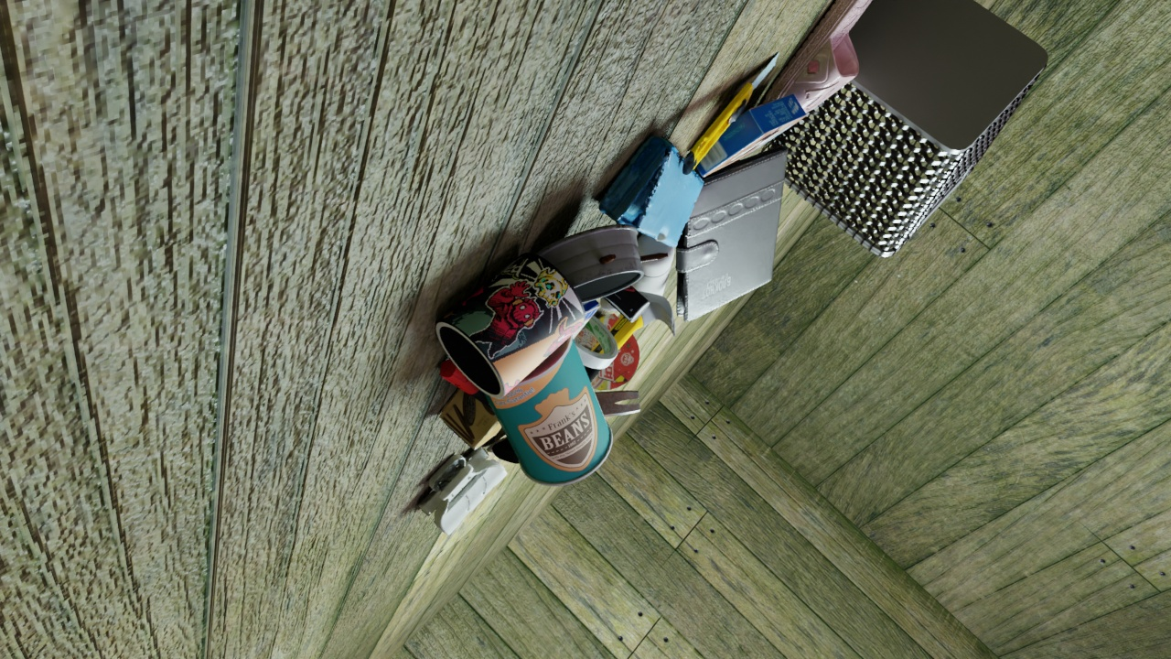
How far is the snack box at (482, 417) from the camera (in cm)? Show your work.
Opposite edges: (590, 304), (472, 448)
True span ≈ 19.9 cm
Apparent span = √((590 - 472)² + (448 - 304)²) = 186 px
Focal length ≈ 840 px
Distance = focal length × true span / apparent span = 840 × 19.9 / 186 = 89.9 cm
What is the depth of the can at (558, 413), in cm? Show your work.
Opposite edges: (533, 371), (579, 481)
True span ≈ 11.4 cm
Apparent span = √((579 - 533)² + (481 - 371)²) = 119 px
Distance = focal length × true span / apparent span = 840 × 11.4 / 119 = 80.5 cm
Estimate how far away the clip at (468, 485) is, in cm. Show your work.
Opposite edges: (488, 450), (427, 514)
True span ≈ 12.4 cm
Apparent span = √((488 - 427)² + (514 - 450)²) = 88 px
Distance = focal length × true span / apparent span = 840 × 12.4 / 88 = 118.4 cm
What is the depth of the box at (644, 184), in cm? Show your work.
Opposite edges: (667, 139), (626, 225)
True span ≈ 10.0 cm
Apparent span = √((667 - 626)² + (225 - 139)²) = 95 px
Distance = focal length × true span / apparent span = 840 × 10.0 / 95 = 88.4 cm
